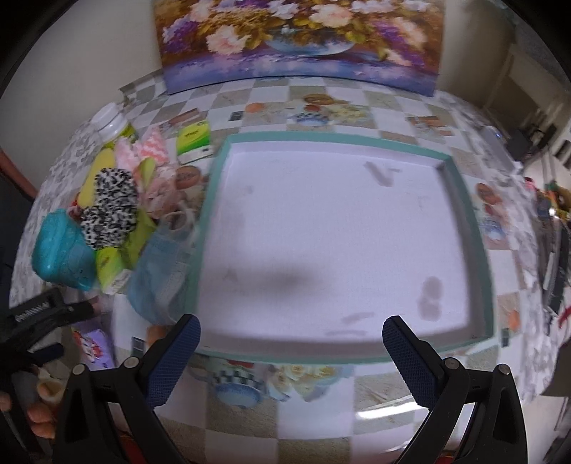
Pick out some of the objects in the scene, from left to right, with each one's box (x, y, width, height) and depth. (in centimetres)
black and white scrunchie: [81, 168, 57, 82], 17.0 cm
white tray: [188, 132, 305, 232], 20.8 cm

